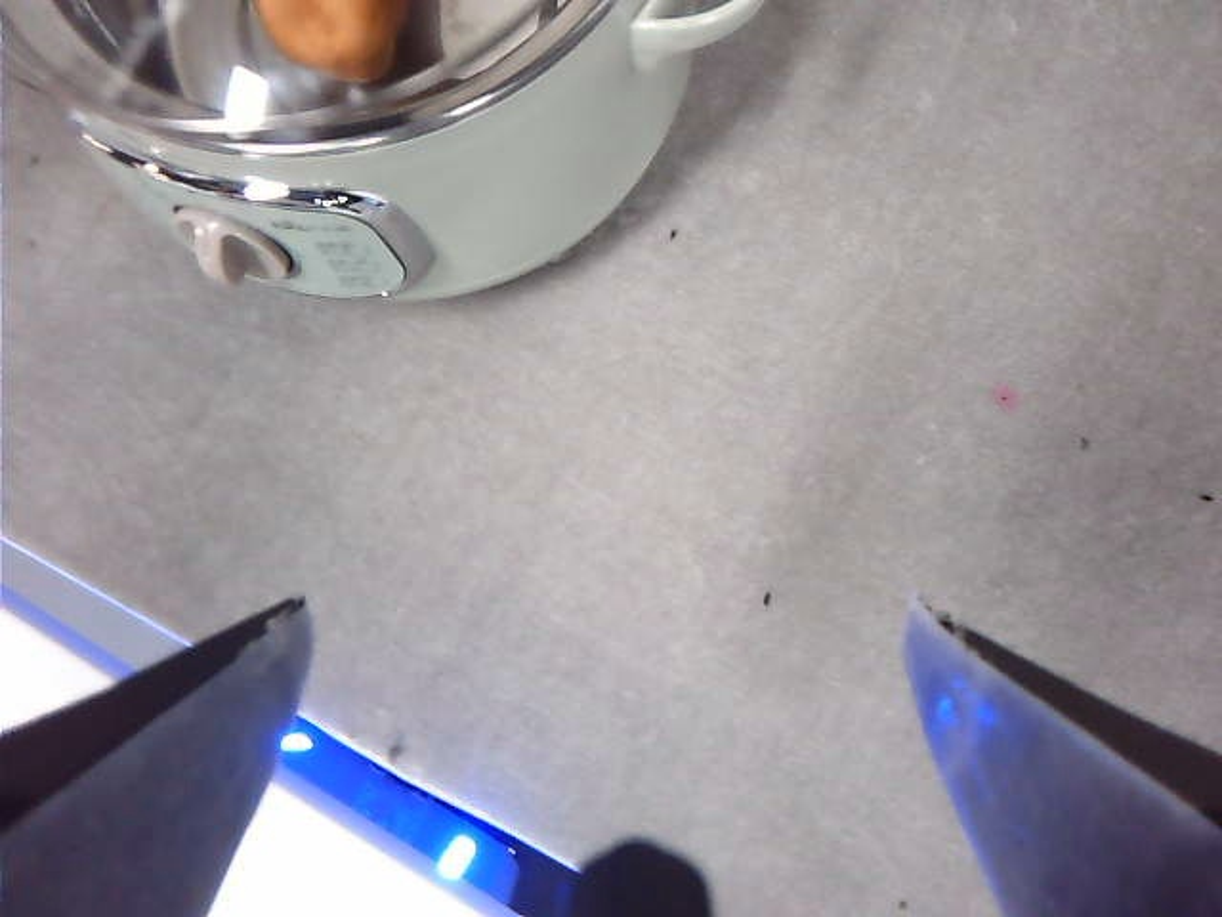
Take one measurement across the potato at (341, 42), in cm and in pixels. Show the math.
Actual size ≈ 4.3 cm
Edge pixels: (275, 42), (398, 42)
Size in pixels = 398 - 275 = 123 px
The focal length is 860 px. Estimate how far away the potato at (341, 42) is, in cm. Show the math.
Distance = focal length · actual size / size in pixels = 860 · 4.3 / 123 = 30.1 cm
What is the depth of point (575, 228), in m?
0.350
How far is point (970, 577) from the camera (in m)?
0.361
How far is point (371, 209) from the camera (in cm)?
28.2
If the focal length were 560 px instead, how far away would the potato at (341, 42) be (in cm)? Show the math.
Distance = focal length · actual size / size in pixels = 560 · 4.3 / 123 = 19.6 cm
